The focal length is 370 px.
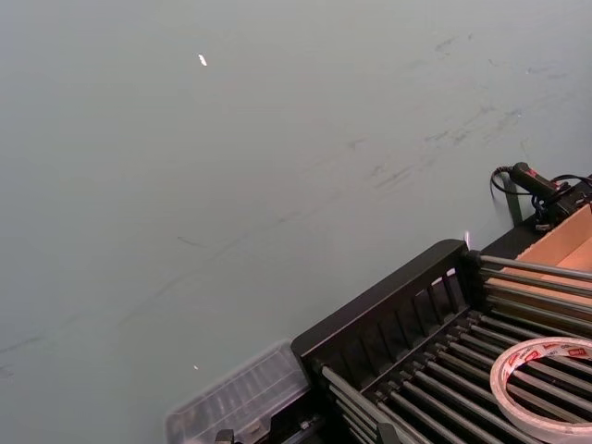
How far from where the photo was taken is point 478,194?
561 millimetres

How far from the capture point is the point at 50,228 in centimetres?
35.6

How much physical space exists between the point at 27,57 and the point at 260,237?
10.53 inches

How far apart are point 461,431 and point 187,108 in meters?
0.388

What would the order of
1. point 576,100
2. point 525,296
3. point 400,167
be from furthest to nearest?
point 576,100 > point 400,167 > point 525,296

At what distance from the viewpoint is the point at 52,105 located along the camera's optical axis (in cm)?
32.1

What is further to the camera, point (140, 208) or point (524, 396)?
point (140, 208)

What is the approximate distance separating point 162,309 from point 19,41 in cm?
28.1

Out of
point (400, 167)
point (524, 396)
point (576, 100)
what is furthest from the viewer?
point (576, 100)

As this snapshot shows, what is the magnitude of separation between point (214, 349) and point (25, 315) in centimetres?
20.0

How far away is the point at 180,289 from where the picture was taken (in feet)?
1.348

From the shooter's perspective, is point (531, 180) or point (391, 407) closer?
point (391, 407)

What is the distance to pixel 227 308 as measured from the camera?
0.435 meters

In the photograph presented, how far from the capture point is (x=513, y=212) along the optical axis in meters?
0.602

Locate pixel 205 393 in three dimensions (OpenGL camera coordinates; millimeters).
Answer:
(-116, -213, -453)

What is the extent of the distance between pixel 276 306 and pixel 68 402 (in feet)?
0.838

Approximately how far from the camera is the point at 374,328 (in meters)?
0.411

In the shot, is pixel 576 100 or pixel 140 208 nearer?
pixel 140 208

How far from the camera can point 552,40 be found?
0.539 metres

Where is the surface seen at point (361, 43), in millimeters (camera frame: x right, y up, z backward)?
(68, 198, -402)

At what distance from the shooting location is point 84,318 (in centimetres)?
39.0

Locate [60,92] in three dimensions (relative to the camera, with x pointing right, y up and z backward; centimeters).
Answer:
(-21.0, 11.4, -31.9)

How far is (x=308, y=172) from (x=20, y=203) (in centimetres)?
28.8
